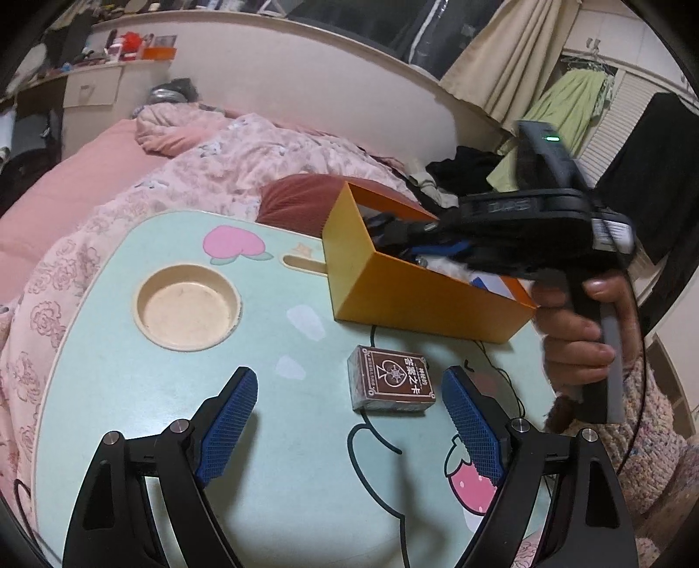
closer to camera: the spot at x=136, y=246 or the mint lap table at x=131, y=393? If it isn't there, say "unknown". The mint lap table at x=131, y=393
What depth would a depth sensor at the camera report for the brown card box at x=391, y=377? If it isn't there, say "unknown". 17.4 centimeters
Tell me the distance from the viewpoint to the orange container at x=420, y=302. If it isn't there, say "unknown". 21.7 centimeters
